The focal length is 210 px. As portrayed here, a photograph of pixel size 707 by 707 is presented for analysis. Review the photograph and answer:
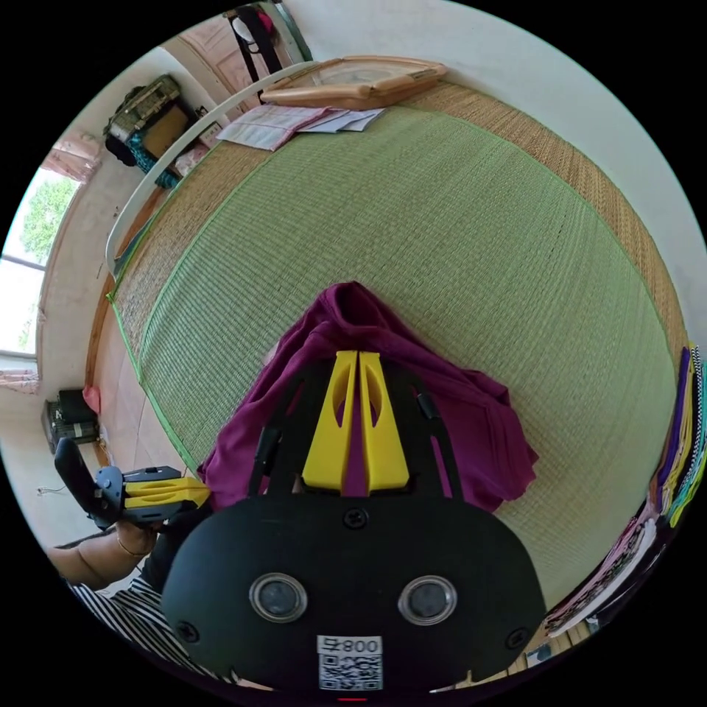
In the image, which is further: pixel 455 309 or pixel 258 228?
pixel 258 228

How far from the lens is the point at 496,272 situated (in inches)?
8.21

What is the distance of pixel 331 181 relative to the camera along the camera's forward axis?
249 mm

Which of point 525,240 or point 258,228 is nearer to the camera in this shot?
point 525,240

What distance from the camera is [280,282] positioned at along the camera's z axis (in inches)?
9.94

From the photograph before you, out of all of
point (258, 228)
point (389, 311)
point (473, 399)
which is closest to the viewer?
point (473, 399)

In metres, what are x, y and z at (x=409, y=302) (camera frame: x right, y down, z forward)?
(0.059, -0.064, 0.226)

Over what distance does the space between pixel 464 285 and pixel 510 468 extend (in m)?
0.210

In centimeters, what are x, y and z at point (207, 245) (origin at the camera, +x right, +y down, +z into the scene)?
(-27.2, -20.4, 28.1)

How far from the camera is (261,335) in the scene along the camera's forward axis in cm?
25.2

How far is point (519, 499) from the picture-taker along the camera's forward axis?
0.180 metres

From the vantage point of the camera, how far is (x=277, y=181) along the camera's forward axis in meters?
0.267

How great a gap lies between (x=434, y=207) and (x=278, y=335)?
0.270m

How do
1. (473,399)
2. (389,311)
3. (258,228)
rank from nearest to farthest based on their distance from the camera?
(473,399), (389,311), (258,228)

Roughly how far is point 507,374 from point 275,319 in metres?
0.294

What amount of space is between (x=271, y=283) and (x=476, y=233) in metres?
0.282

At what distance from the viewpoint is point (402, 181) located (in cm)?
23.1

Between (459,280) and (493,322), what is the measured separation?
6.3cm

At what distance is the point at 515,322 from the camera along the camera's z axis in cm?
20.3

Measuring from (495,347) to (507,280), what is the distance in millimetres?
88

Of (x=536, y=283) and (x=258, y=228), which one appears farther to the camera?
(x=258, y=228)

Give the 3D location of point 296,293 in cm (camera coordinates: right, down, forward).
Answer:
(-7.7, -8.2, 24.8)

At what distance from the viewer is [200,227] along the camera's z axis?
29.1 centimetres
